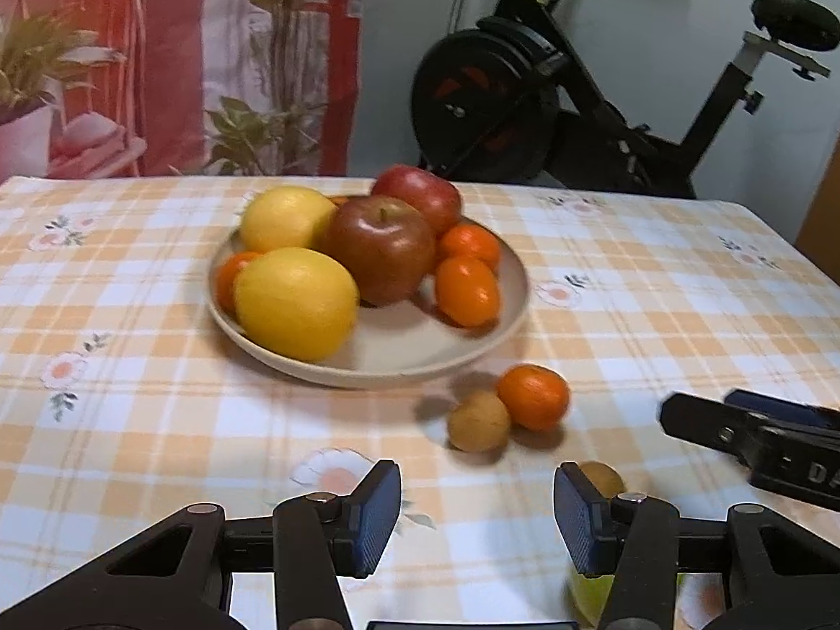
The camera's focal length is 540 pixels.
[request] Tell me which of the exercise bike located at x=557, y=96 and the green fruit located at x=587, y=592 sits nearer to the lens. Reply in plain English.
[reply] Between the exercise bike located at x=557, y=96 and the green fruit located at x=587, y=592, the lens is nearest to the green fruit.
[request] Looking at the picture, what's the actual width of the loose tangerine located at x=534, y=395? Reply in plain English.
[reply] The real-world width of the loose tangerine located at x=534, y=395 is close to 3.6 cm.
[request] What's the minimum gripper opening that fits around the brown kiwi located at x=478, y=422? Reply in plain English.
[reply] The physical width of the brown kiwi located at x=478, y=422 comes out to 2.9 cm.
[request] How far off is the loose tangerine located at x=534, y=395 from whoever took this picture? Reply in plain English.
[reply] Looking through the camera, the loose tangerine located at x=534, y=395 is about 24.9 cm away.
